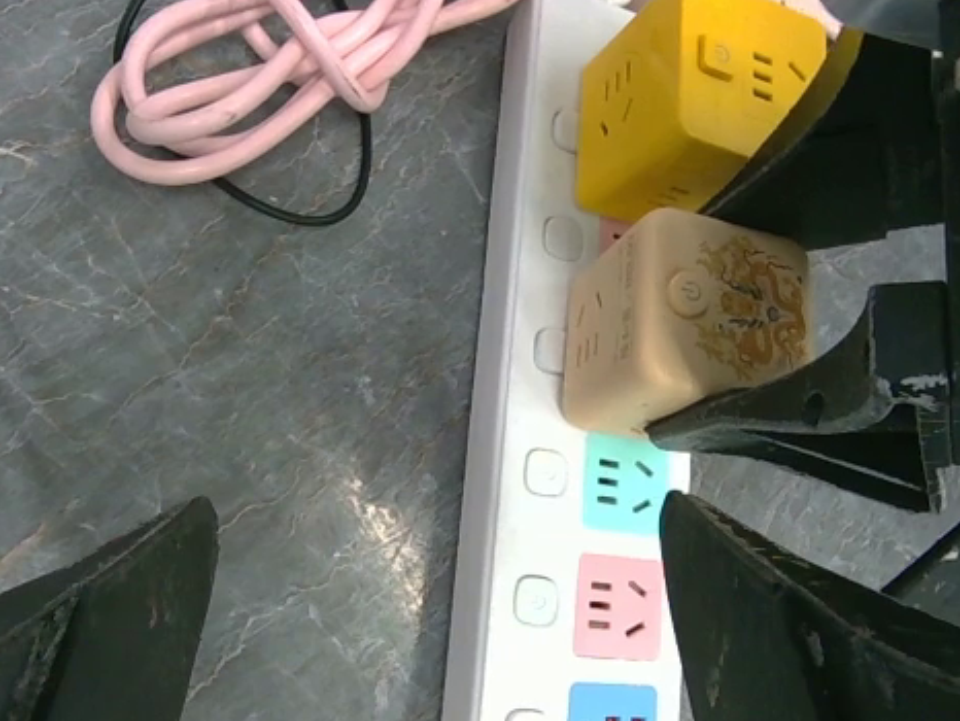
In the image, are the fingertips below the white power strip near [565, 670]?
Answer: No
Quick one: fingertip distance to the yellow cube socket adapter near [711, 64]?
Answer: 17.3 centimetres
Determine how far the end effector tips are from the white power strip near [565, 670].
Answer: 13.4 centimetres
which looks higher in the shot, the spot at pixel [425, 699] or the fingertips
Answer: The fingertips
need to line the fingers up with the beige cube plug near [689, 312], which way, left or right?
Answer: Right
